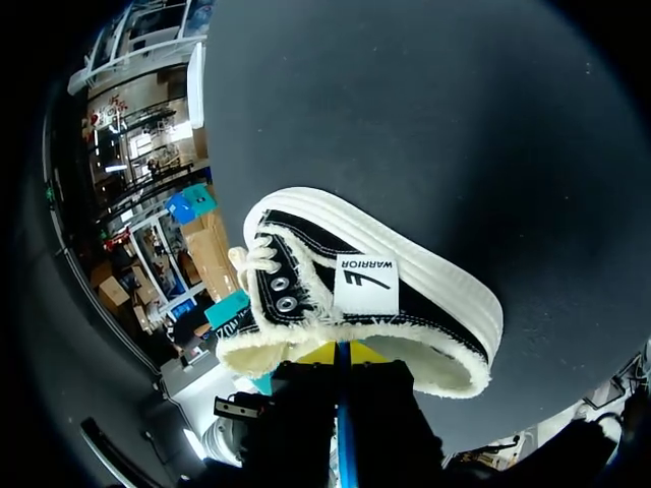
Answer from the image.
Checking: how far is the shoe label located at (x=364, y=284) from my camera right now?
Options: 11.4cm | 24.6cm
11.4cm
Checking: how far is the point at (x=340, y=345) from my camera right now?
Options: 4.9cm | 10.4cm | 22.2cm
10.4cm
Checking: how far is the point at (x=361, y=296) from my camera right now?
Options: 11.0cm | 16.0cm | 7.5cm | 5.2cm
11.0cm
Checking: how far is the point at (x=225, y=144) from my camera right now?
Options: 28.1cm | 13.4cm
28.1cm
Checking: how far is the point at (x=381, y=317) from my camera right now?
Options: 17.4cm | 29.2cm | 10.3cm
10.3cm
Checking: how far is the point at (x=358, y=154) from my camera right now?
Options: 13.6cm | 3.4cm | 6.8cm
13.6cm
